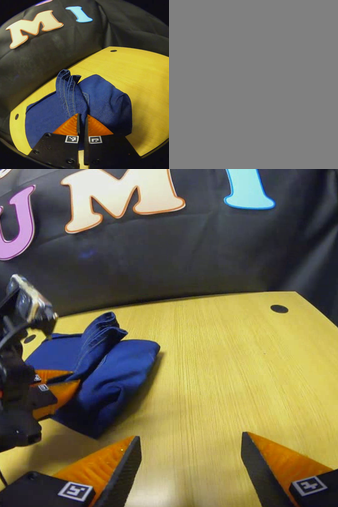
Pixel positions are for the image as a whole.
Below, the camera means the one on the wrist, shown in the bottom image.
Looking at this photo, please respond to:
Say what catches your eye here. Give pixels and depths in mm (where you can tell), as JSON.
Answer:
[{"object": "jeans", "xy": [116, 371]}, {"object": "tabletop", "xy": [263, 375], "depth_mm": 338}]

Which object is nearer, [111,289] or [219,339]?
[219,339]

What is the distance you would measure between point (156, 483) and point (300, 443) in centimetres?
21.9

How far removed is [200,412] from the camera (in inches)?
11.77

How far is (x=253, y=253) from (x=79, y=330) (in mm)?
652

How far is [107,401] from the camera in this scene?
30.2cm

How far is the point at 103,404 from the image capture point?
0.299 meters

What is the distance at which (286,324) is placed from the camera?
469 millimetres

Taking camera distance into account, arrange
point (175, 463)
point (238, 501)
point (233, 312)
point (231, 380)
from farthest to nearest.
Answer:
point (233, 312) > point (231, 380) > point (175, 463) > point (238, 501)

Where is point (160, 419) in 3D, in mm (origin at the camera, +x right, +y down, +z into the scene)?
(-16, 148, 301)

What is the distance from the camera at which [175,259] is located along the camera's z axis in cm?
60.6

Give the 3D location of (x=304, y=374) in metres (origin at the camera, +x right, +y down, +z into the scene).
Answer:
(0.262, 0.075, 0.317)

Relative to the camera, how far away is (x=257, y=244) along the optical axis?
55.3cm

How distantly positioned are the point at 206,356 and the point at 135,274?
41.5cm

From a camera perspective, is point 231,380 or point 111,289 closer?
point 231,380

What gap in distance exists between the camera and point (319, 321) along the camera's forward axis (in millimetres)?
454

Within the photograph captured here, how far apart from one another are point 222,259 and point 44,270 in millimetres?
636

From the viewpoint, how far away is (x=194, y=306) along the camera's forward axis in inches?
24.59
